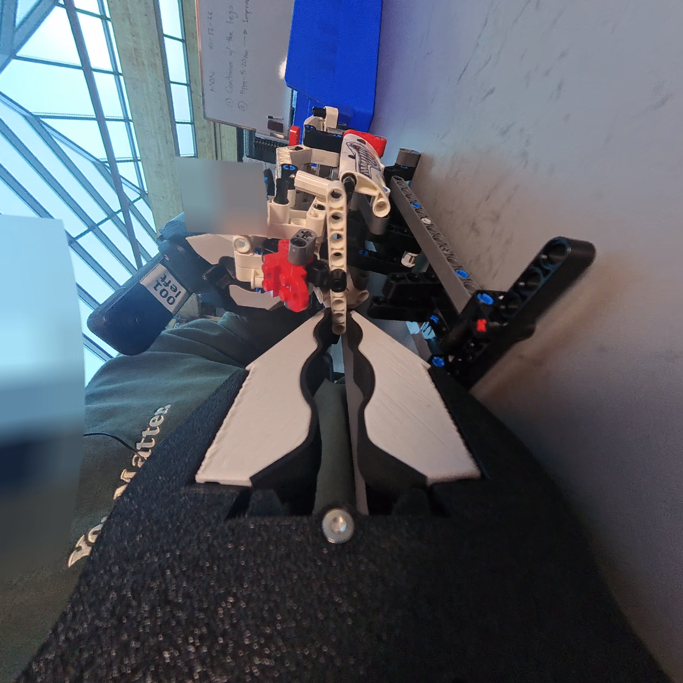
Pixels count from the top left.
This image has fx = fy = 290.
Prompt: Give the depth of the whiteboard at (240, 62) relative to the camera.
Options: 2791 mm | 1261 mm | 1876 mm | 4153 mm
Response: 1876 mm

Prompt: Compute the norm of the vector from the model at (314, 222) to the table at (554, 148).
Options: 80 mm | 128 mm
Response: 80 mm

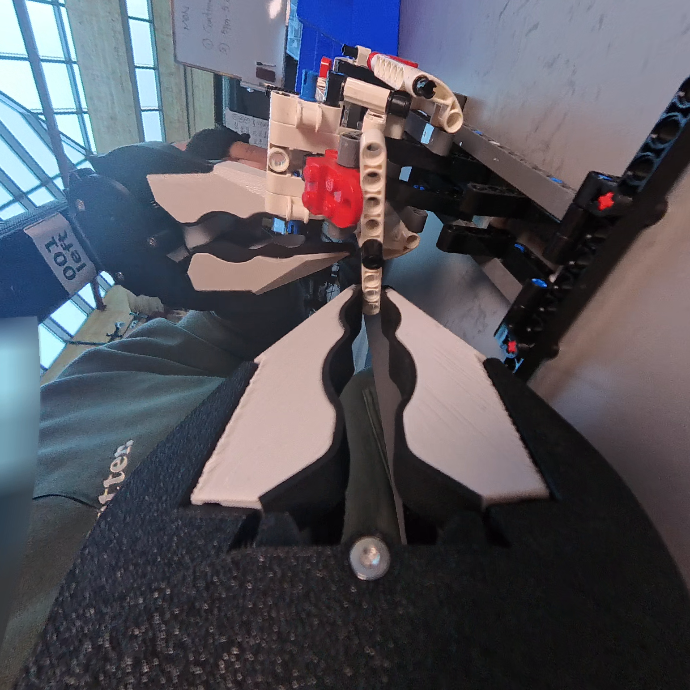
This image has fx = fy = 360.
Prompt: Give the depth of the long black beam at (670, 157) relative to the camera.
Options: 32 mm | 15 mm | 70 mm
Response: 70 mm

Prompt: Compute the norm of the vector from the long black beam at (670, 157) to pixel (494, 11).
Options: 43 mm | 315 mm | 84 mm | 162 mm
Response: 162 mm

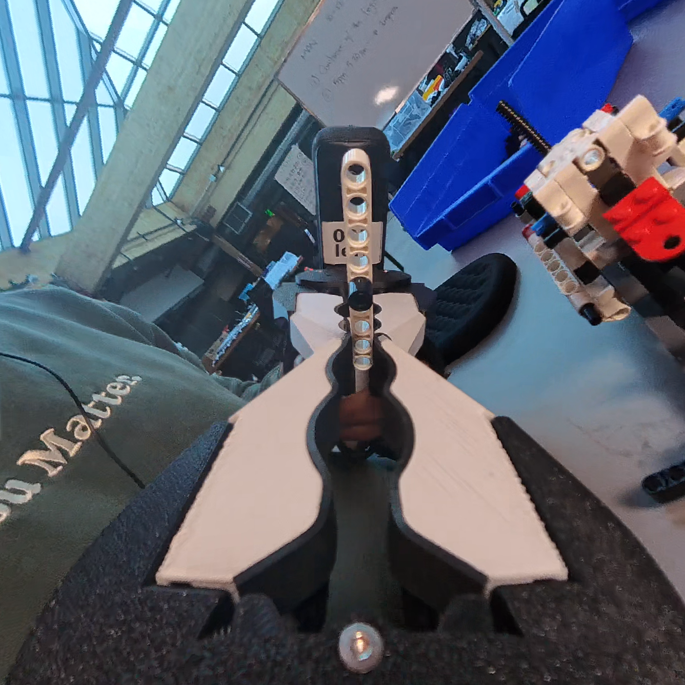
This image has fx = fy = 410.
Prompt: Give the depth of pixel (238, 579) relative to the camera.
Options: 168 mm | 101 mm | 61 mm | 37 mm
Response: 61 mm

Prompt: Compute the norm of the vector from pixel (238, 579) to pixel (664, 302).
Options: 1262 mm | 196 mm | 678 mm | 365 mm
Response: 196 mm

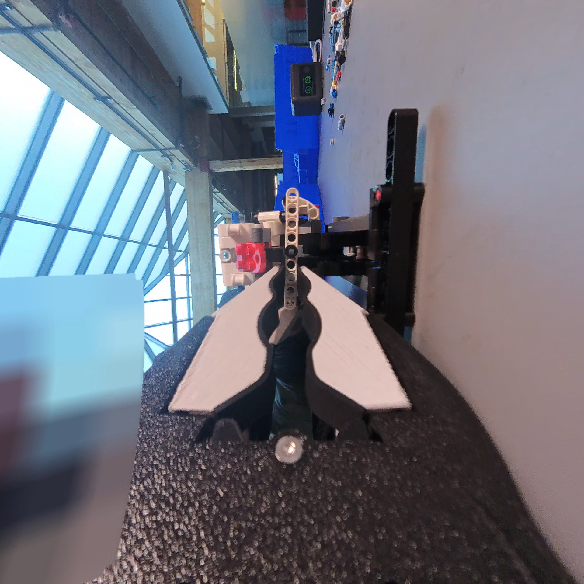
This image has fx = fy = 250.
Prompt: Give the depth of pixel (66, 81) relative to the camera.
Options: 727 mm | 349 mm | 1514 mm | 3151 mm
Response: 3151 mm

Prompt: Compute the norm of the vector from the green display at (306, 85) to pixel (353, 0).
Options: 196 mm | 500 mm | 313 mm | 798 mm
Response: 313 mm

